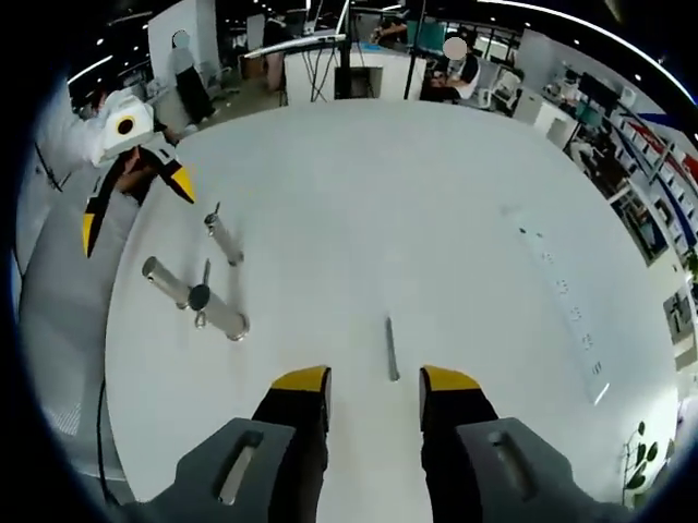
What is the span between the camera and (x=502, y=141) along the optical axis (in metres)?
0.429

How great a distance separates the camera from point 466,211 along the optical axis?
0.270 m

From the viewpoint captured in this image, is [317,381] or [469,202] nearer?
[317,381]

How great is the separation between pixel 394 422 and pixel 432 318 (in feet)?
0.308

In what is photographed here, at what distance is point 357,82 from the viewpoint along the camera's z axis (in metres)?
1.928

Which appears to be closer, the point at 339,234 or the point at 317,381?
the point at 317,381

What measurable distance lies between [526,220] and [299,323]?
32.8 cm

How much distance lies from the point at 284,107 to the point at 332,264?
47.6 centimetres

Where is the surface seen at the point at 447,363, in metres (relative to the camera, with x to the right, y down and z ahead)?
(0.070, 0.080, 0.172)

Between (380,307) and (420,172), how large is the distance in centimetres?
21.3

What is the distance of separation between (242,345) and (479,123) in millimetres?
677

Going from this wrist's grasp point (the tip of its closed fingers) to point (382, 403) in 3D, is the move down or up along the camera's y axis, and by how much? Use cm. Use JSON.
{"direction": "down", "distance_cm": 4.2}

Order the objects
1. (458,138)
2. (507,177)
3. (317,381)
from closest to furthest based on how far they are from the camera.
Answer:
(317,381), (507,177), (458,138)

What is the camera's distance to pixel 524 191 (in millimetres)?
317

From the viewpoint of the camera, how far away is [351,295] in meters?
0.201

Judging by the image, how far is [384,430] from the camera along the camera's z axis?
0.142 m

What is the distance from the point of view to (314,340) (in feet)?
0.583

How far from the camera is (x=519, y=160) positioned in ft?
1.263

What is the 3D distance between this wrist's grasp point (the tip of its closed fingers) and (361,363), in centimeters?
4.7

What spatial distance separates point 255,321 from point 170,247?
16.9 cm

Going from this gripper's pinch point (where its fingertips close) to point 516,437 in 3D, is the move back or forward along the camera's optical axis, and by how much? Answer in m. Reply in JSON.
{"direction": "back", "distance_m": 0.081}

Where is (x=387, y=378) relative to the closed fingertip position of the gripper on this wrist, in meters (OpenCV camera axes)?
(0.015, 0.025, 0.039)

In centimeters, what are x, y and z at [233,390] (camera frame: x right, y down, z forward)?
(-10.5, 10.1, 14.7)

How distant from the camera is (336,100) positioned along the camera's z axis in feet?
1.527

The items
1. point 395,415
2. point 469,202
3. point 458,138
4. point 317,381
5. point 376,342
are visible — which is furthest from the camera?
point 458,138

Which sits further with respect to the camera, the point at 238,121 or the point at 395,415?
the point at 238,121

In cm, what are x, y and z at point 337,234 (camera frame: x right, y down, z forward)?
(-2.6, -3.3, 23.6)
